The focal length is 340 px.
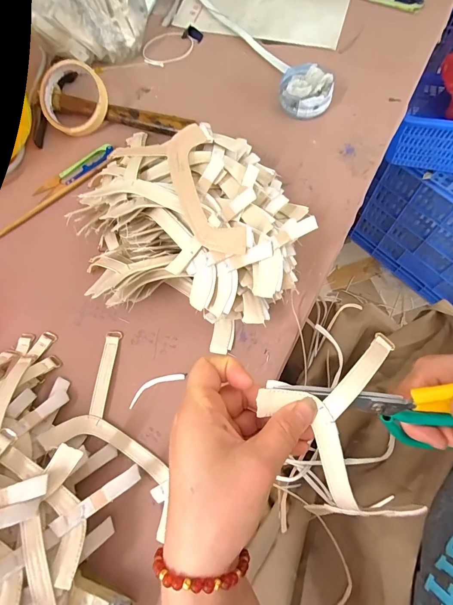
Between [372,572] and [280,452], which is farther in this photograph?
[372,572]

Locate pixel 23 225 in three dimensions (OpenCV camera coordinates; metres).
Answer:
(-0.253, -0.096, 0.419)

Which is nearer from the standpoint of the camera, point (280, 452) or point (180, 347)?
point (280, 452)

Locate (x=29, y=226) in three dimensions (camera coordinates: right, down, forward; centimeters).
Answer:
(-24.6, -9.4, 41.8)

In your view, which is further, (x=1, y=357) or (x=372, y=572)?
(x=1, y=357)

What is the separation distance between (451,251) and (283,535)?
88.1cm

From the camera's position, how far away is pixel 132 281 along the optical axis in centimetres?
32.1

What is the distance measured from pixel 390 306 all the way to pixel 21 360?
105.1 cm

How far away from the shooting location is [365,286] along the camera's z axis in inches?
44.08

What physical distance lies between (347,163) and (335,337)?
22.4cm

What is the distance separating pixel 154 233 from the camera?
340 millimetres

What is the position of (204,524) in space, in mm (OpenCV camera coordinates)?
(-11, 115, 175)

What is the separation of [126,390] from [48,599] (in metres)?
0.164

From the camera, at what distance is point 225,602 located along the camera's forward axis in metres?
0.178

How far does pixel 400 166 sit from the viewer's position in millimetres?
822

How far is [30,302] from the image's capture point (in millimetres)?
388

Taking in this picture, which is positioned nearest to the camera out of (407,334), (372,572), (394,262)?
(372,572)

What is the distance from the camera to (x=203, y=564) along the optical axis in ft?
0.559

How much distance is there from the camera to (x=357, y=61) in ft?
1.614

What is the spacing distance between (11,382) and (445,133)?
33.42 inches

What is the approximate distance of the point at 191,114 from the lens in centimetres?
48.0

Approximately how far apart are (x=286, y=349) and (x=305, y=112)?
319 mm

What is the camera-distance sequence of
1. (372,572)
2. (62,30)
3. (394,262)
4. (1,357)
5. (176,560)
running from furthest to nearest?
(394,262), (62,30), (1,357), (372,572), (176,560)
